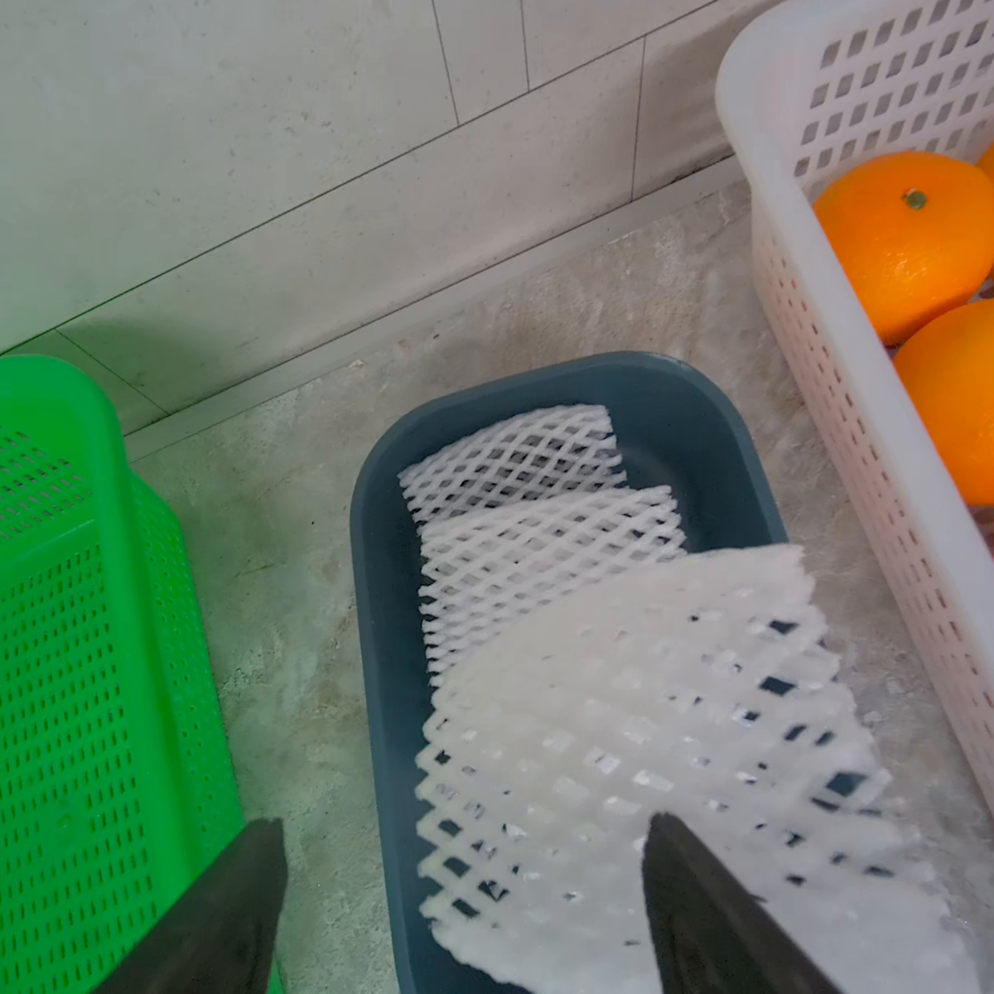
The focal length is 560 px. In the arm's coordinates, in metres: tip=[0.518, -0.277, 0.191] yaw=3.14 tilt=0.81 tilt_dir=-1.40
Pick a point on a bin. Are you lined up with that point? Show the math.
Bin: at (382, 602)
Where the gripper would land if lowered vertically: (536, 759)
Error right in the image ≈ -0.058 m
Error up in the image ≈ 0.060 m
Image right, in the arm's axes = (cos(yaw), sin(yaw)) = (cos(3.14), sin(3.14)) = (-1.000, 0.002)
Image up, in the arm's axes = (-sin(yaw), cos(yaw)) = (-0.002, -1.000)
Move = error right * image right + error up * image up = -0.058 * (-1.000, 0.002) + 0.060 * (-0.002, -1.000) = (0.058, -0.060) m
Target = tip + move = (0.518, -0.277) + (0.058, -0.060) = (0.576, -0.337) m
Length of the move = sqrt(0.058^2 + (-0.060)^2) = 0.083 m
Lined up (within 0.02 m)? 0.083 >= 0.02, so no
